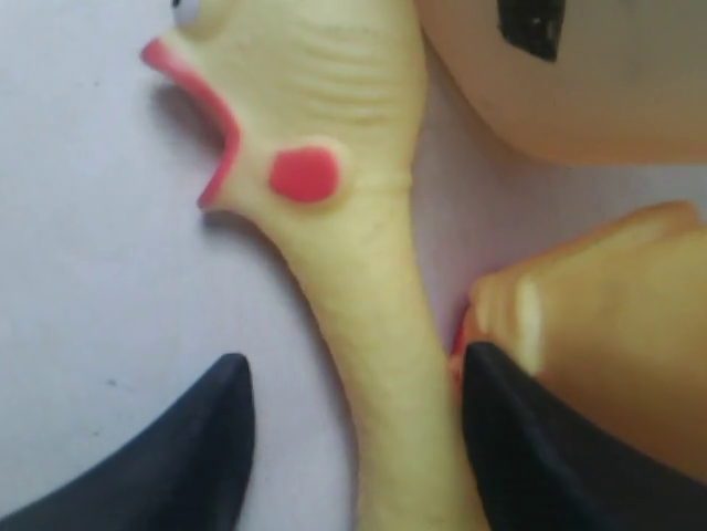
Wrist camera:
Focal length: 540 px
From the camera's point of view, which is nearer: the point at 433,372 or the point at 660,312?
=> the point at 660,312
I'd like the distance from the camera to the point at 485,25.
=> approx. 12.0 cm
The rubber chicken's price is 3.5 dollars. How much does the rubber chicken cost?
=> 3.5 dollars
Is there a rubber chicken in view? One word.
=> Yes
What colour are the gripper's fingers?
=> Black or dark grey
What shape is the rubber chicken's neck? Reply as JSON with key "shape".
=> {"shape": "long and tubular"}
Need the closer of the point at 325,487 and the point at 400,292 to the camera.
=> the point at 400,292
